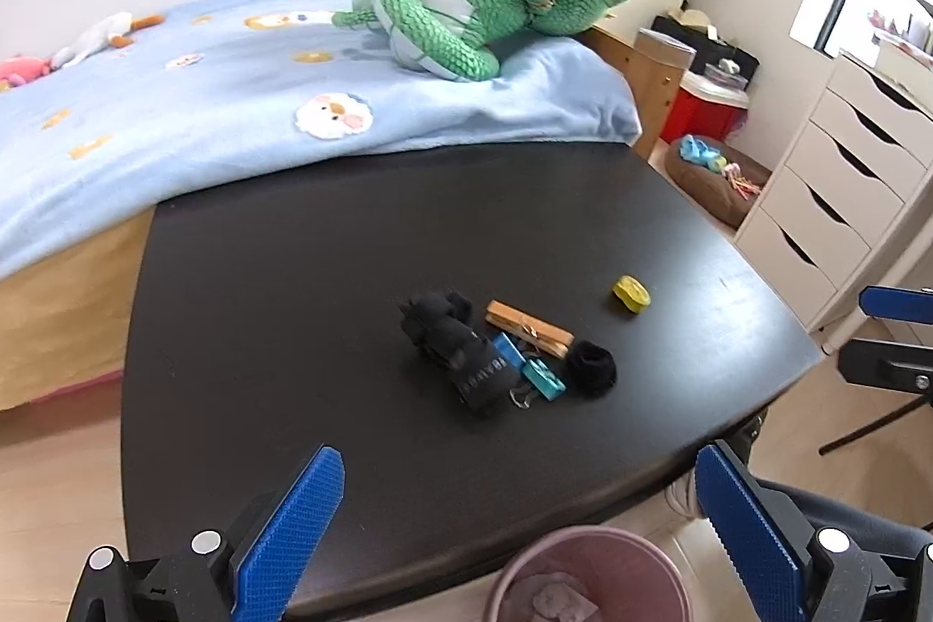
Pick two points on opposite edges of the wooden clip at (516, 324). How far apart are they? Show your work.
Real size ≈ 6.2 cm
Edge pixels: (486, 311), (569, 348)
Size in the image = √((569 − 486)² + (348 − 311)²) = 91 px
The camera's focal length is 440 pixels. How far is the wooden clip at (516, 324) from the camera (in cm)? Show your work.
Distance from the camera = focal length × real size / size in the image = 440 × 6.2 / 91 = 30.0 cm
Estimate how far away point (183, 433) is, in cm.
20.5
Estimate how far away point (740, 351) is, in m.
0.348
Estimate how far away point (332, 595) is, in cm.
18.0
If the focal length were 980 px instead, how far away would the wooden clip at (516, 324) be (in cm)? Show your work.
Distance from the camera = focal length × real size / size in the image = 980 × 6.2 / 91 = 66.8 cm
